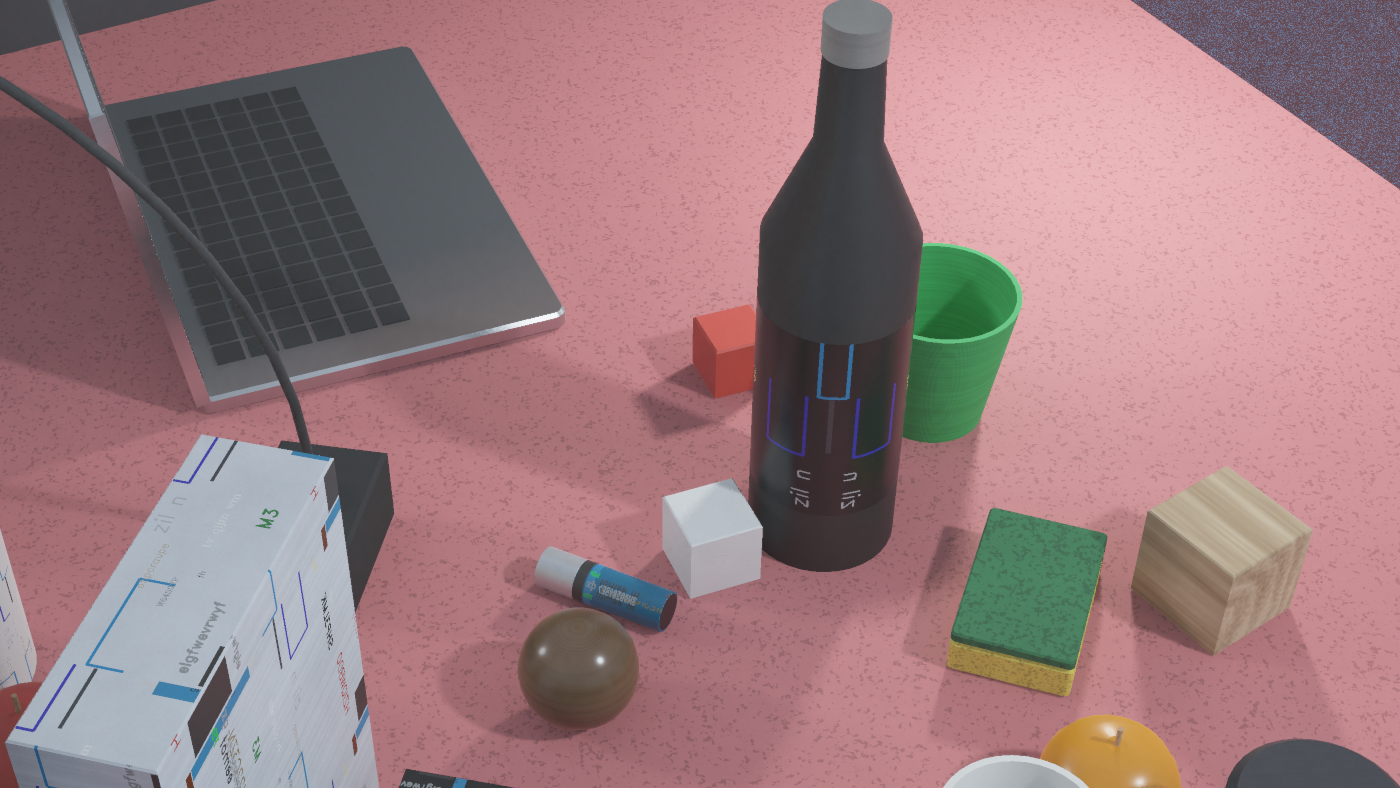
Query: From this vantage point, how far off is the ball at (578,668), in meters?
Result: 0.929 meters
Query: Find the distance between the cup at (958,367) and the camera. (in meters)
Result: 1.074 meters
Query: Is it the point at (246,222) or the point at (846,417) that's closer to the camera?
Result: the point at (846,417)
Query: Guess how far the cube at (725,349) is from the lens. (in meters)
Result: 1.125 meters
